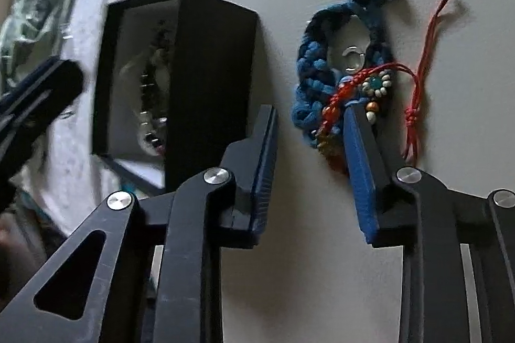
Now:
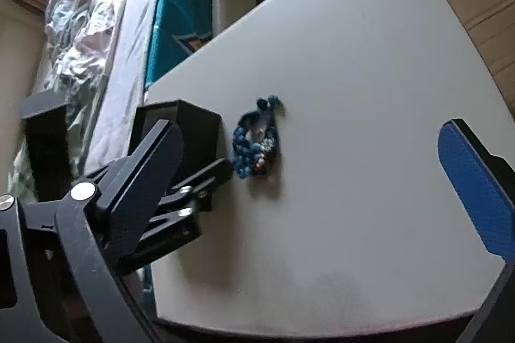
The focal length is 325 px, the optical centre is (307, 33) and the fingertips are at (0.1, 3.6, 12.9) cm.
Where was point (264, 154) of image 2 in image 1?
[372, 103]
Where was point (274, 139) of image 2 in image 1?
[389, 68]
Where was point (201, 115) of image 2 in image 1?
[227, 12]
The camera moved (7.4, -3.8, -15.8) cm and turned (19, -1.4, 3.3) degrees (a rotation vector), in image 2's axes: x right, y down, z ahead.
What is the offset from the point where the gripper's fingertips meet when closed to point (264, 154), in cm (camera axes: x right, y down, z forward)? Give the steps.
In image 1: (372, 103)
Lens distortion: small
Corrected for the turn = (372, 103) rotated by (-19, 1.4, -3.3) degrees = (398, 225)
Shift in x = 398 − 264 = 134 px
Pixels from centre = 398 − 307 = 91 px
Depth = (focal length × move right − pixels from centre × move ahead) ÷ shift = (325 × 7.4 − 91 × (-15.8)) ÷ 134 = (2405 − (-1437.8)) ÷ 134 = 3842.8 ÷ 134 = 28.7 cm
Right of the camera ≈ -4.0 cm
Down from the camera ≈ 11.3 cm
From the fingertips = (right, down, depth) − fingertips = (-4.0, 11.3, 28.7) − (0.1, 3.6, 12.9) = (-4.1, 7.7, 15.8) cm
Would closing now pinch that exact spot? no
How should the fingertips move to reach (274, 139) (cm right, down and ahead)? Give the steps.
In image 1: (389, 68)
Lens distortion: small
Corrected for the turn = (389, 68) rotated by (-19, 1.4, -3.3) degrees = (411, 180)
Shift in x = 411 − 274 = 137 px
Pixels from centre = 411 − 307 = 104 px
Depth = (focal length × move right − pixels from centre × move ahead) ÷ shift = (325 × 7.4 − 104 × (-15.8)) ÷ 137 = (2405 − (-1643.2)) ÷ 137 = 4048.2 ÷ 137 = 29.5 cm
Right of the camera ≈ -3.2 cm
Down from the camera ≈ 10.0 cm
From the fingertips = (right, down, depth) − fingertips = (-3.2, 10.0, 29.5) − (0.1, 3.6, 12.9) = (-3.3, 6.4, 16.6) cm
Would closing now pinch that exact spot? no
